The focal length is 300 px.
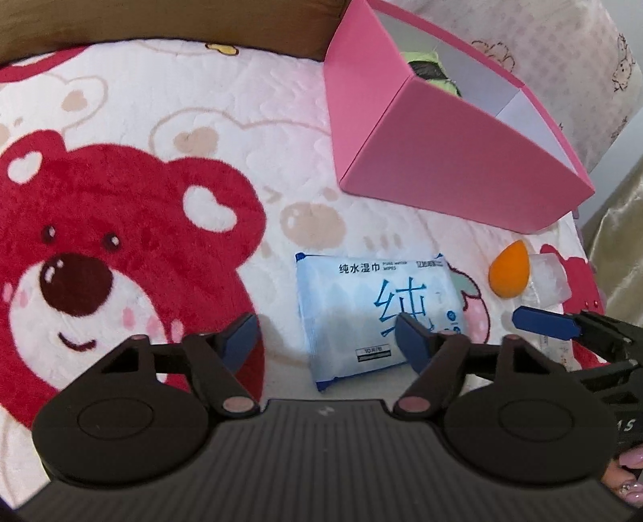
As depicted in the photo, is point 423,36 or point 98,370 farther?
point 423,36

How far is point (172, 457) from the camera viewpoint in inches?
1.71

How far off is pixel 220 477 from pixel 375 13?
0.340m

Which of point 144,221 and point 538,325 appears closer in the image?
point 144,221

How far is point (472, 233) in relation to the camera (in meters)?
0.250

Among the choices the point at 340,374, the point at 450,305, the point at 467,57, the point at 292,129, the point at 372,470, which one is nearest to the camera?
the point at 372,470

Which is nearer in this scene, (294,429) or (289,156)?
(294,429)

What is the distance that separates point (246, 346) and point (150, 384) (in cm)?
6.1

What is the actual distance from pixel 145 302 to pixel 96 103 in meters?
0.165

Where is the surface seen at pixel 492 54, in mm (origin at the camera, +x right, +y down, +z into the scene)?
(204, -253, 273)

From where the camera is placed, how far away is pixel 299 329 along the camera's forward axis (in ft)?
0.520

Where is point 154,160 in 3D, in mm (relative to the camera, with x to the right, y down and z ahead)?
(-112, -62, 163)

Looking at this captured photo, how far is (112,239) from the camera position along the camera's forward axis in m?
0.134

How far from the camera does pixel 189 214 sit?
0.160 metres

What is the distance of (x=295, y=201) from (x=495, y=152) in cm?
13.8

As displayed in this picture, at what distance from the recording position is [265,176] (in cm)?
19.1

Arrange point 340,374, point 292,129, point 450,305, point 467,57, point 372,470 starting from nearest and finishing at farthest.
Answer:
1. point 372,470
2. point 340,374
3. point 450,305
4. point 292,129
5. point 467,57

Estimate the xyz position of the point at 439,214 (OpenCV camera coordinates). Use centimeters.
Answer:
(9.3, -3.6, 24.2)

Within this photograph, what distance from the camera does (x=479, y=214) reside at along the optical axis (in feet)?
0.804

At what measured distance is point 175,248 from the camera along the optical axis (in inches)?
5.87

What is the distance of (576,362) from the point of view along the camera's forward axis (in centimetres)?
23.7

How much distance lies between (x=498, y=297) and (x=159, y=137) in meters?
0.291

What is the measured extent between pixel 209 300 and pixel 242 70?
20.4cm
